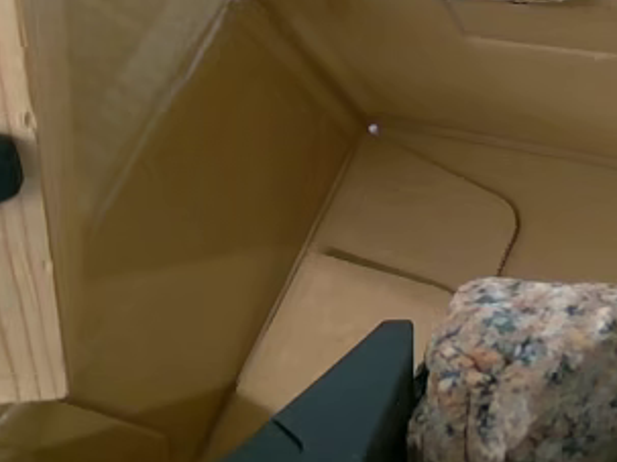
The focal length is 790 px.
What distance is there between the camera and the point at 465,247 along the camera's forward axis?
1.024ft

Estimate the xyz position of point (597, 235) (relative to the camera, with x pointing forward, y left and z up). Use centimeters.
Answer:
(28.3, -10.8, -0.2)

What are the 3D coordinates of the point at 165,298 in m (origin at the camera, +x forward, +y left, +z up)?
(0.307, 0.051, -0.025)

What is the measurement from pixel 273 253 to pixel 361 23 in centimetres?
10.6

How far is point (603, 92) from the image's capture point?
253mm

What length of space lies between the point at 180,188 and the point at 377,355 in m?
0.22

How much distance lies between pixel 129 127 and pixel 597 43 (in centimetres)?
15.9

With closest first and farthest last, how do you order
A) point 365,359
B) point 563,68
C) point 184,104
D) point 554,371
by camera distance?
point 554,371 → point 365,359 → point 563,68 → point 184,104

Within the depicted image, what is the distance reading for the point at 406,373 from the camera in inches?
3.44

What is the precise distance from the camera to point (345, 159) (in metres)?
0.36

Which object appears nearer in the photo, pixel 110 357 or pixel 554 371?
pixel 554 371

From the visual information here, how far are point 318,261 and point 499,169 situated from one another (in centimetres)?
8.8

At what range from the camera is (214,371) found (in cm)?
33.3

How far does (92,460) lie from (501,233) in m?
0.17

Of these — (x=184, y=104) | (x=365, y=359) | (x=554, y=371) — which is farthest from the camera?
(x=184, y=104)

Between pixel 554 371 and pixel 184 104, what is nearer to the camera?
pixel 554 371

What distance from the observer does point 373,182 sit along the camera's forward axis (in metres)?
0.35

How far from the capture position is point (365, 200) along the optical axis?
350mm

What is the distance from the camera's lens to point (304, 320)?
338 millimetres

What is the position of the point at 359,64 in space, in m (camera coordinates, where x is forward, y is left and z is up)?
(0.328, -0.022, 0.070)

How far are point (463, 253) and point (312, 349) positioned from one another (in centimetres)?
7.4

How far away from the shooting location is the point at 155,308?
305mm
